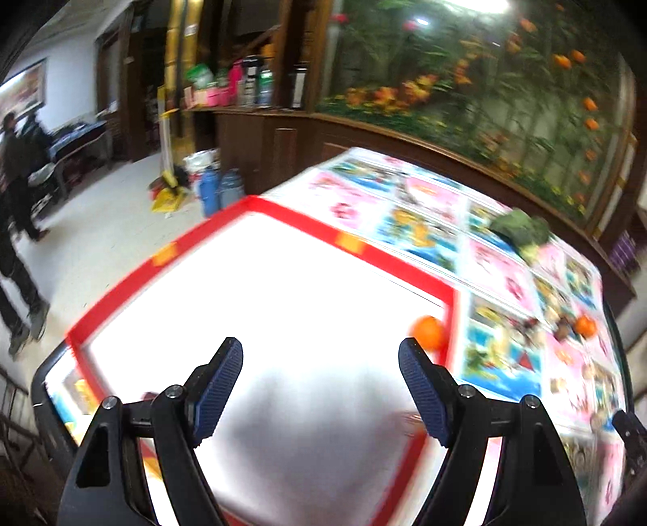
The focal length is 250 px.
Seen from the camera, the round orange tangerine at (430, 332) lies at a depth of 17.7 cm.
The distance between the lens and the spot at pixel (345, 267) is 24.6 cm.
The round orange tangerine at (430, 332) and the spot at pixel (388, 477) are 11.3 cm apart.
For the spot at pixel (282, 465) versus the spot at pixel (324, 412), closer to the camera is the spot at pixel (282, 465).
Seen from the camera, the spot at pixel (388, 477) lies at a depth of 11.4 cm.
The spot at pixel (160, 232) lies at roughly 138.0 cm from the camera.
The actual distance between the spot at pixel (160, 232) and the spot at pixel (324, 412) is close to 166.6 cm.
